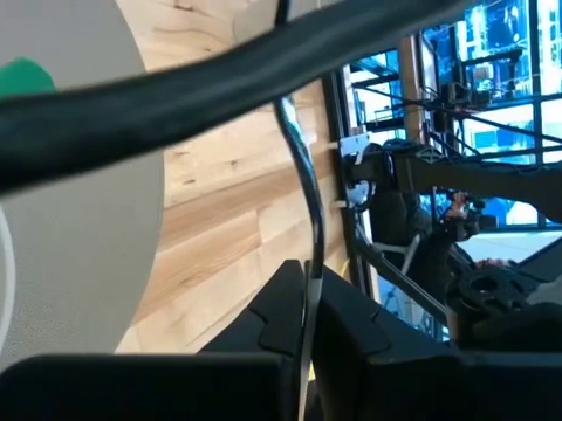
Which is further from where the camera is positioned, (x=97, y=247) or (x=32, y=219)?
(x=97, y=247)

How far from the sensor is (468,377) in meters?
0.035

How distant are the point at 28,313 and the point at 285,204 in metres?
0.348

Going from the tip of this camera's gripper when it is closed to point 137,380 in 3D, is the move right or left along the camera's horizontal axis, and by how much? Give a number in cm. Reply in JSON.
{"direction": "left", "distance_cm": 2.0}

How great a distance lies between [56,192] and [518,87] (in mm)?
4308

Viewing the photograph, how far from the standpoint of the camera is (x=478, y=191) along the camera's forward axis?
54.4 cm

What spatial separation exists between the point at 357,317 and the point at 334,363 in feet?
0.038

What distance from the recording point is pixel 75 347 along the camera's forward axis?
24.1 centimetres

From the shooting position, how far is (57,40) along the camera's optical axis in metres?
0.243

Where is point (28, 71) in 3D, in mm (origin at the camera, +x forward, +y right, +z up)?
(145, -99, 54)

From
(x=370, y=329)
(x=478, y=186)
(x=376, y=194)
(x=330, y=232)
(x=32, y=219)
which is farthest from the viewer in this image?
(x=376, y=194)

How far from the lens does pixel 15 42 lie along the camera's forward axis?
0.219 meters

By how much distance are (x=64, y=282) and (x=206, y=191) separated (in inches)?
6.41

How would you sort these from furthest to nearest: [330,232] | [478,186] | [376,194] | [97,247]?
[376,194] → [330,232] → [478,186] → [97,247]

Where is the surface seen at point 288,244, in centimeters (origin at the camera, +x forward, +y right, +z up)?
(52.3, 1.0, -4.8)

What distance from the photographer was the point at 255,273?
44.1cm

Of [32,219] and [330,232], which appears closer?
[32,219]

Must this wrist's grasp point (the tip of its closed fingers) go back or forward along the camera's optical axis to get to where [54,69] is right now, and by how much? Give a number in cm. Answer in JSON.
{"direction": "forward", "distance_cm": 12.9}

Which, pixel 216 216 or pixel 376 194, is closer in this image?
pixel 216 216

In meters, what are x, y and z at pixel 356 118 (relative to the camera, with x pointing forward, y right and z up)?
(0.791, 0.155, 0.190)

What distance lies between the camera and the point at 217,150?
0.391 m

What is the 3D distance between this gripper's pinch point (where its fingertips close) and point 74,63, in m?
0.237

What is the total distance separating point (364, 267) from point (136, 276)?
57.0 centimetres

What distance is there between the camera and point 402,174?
2.135 feet

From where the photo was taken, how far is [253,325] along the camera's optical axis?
0.067 m

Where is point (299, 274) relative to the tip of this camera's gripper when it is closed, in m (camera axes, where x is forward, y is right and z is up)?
(-0.015, -0.002, 0.004)

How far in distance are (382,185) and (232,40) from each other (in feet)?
1.275
